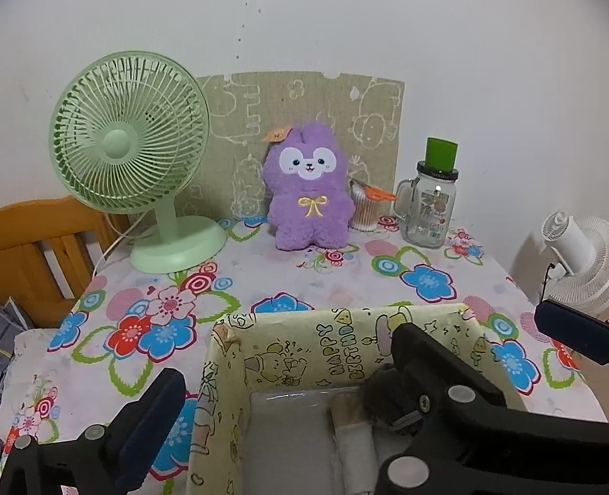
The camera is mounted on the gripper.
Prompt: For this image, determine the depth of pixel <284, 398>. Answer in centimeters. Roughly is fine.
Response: 23

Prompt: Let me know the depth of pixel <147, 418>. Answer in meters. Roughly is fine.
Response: 0.07

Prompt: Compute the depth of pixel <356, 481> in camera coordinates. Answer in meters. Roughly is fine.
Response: 0.15

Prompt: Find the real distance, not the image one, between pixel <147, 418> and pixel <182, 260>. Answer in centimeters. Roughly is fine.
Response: 38

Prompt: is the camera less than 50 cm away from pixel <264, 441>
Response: yes

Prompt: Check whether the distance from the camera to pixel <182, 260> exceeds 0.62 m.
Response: no

